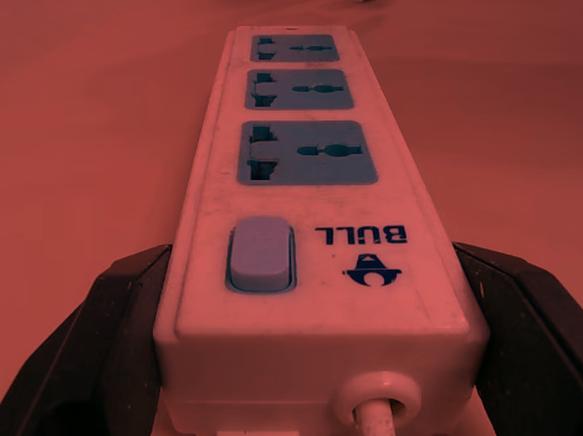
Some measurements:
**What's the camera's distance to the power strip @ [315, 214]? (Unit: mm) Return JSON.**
{"answer_mm": 104}

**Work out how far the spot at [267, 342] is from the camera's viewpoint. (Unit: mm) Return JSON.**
{"answer_mm": 80}

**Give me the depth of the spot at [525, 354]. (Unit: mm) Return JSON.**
{"answer_mm": 72}

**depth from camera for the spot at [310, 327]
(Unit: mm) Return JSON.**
{"answer_mm": 80}

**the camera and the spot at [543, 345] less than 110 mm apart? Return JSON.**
{"answer": true}

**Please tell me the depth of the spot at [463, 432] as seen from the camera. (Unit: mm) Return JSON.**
{"answer_mm": 100}

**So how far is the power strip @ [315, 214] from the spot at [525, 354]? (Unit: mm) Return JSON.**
{"answer_mm": 48}

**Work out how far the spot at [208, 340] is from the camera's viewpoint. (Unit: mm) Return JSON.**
{"answer_mm": 79}

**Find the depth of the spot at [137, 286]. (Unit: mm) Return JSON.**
{"answer_mm": 78}

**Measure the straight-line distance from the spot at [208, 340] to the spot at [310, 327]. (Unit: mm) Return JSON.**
{"answer_mm": 17}

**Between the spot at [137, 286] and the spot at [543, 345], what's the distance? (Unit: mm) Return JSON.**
{"answer_mm": 61}

